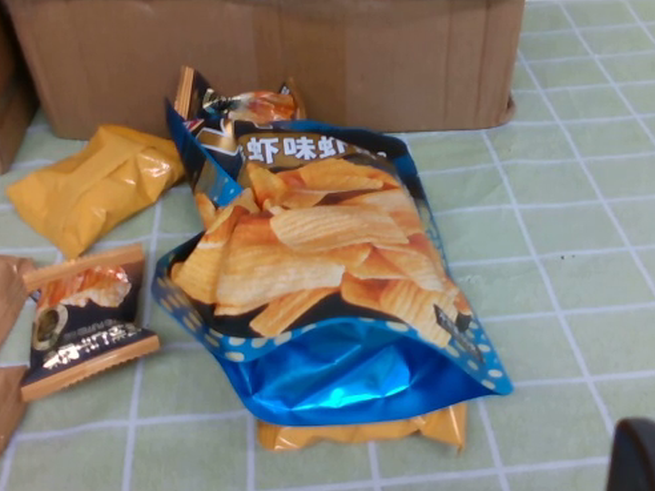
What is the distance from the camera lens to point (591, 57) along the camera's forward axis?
0.561 m

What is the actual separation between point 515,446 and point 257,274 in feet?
0.415

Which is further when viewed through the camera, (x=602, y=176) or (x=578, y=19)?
(x=578, y=19)

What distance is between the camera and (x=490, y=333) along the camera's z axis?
37.1 centimetres

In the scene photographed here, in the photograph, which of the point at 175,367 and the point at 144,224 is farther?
the point at 144,224

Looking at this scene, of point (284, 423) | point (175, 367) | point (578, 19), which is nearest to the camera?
point (284, 423)

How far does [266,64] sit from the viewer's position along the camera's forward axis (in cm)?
46.3

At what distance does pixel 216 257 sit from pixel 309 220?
1.56 inches

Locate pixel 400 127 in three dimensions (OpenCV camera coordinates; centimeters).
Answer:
(4.4, -7.3, 49.5)

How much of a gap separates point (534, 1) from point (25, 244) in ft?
1.375

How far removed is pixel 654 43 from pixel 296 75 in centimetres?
27.4

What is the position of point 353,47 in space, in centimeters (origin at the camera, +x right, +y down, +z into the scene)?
(1.5, -11.1, 45.4)

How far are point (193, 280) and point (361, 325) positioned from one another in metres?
0.074

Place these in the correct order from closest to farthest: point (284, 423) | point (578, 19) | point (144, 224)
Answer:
point (284, 423), point (144, 224), point (578, 19)

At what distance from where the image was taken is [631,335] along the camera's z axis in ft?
1.204

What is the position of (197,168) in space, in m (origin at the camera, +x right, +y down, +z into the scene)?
(-0.066, -0.039, 0.413)

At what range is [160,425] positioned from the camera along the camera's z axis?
0.337 m

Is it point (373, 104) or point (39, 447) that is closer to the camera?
point (39, 447)

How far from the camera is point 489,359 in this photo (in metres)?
0.322

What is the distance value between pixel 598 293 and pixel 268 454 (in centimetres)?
17.8

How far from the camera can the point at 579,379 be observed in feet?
1.145

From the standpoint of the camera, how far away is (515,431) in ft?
1.082

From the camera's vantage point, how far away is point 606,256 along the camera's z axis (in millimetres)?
408
